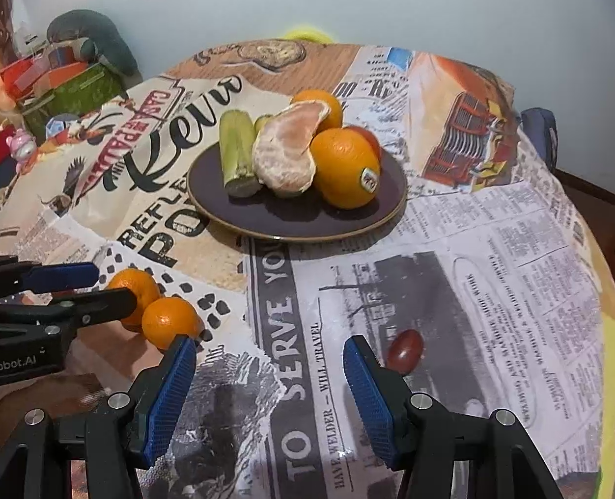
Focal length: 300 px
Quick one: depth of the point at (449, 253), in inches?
The depth is 8.6 inches.
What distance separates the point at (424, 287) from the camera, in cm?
Its depth is about 19.8 centimetres.
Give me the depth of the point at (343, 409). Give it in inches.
About 5.8 inches from the camera.
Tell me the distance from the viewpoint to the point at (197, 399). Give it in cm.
Maybe 14.0 centimetres.
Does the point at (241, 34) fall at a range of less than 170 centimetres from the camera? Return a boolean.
true
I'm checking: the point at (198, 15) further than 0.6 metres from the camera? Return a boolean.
true
